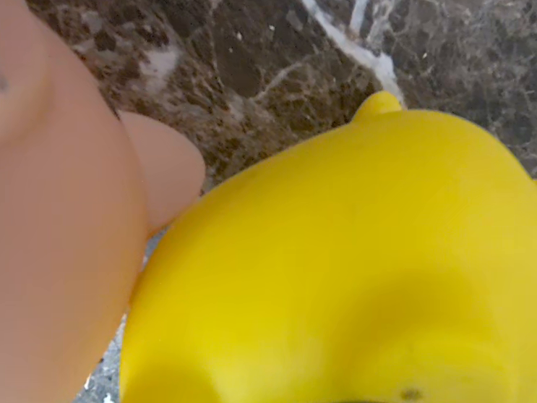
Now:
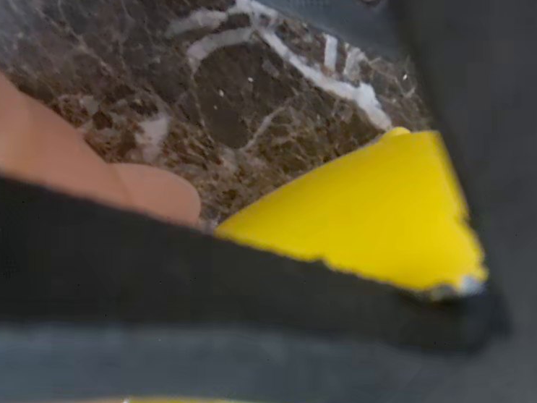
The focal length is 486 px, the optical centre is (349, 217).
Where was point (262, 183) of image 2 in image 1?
[267, 137]
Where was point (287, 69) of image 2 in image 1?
[311, 24]
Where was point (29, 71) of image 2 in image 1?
out of view
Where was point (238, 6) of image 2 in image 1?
out of view
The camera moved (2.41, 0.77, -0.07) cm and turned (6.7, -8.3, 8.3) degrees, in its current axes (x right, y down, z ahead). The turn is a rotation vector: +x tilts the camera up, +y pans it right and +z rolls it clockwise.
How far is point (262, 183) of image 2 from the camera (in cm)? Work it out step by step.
In image 1: (267, 137)
Lens distortion: small, but non-square pixels can throw off triangulation
Estimated depth: about 16.6 cm
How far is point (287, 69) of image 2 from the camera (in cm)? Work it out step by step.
In image 1: (311, 24)
Lens distortion: small, but non-square pixels can throw off triangulation
Estimated depth: about 15.8 cm
